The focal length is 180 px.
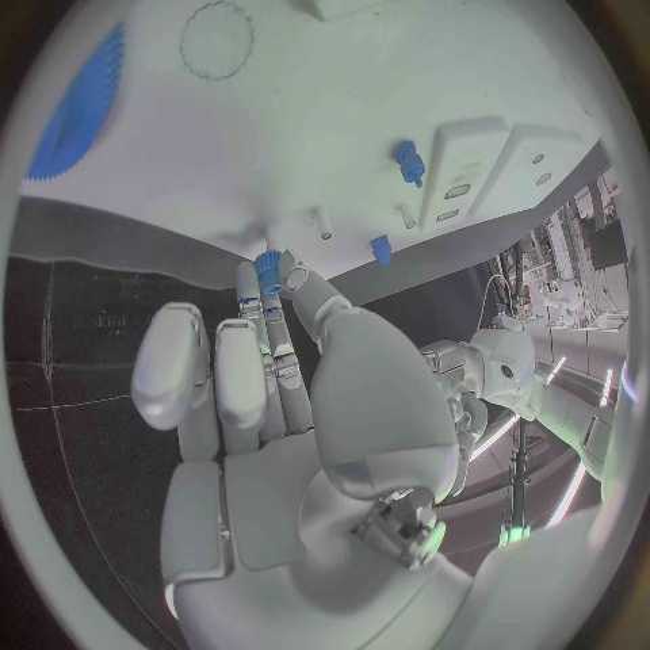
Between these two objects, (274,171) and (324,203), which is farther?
(324,203)

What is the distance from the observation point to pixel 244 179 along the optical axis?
0.268 feet

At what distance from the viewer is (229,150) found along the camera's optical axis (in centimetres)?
6.3

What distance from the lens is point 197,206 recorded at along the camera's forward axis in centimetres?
8.4

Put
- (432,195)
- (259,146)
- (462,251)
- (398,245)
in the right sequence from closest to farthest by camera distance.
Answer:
(259,146), (432,195), (398,245), (462,251)

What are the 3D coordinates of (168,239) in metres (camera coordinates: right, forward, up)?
(-0.105, 0.096, 0.048)

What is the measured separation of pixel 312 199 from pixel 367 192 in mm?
42

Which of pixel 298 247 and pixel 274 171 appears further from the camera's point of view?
pixel 298 247

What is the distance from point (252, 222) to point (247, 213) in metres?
0.010

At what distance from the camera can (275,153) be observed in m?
0.074

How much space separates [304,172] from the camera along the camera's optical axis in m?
0.090

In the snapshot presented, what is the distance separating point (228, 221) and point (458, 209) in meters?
0.205

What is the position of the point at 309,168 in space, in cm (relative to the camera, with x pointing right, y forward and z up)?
(-0.5, 8.9, 7.0)

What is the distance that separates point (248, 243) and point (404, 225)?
0.157m

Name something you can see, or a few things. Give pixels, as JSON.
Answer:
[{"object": "large blue gear", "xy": [81, 110]}]

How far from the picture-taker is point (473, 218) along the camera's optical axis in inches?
6.60

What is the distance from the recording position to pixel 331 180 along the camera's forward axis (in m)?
0.101

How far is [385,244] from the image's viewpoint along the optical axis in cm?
18.4
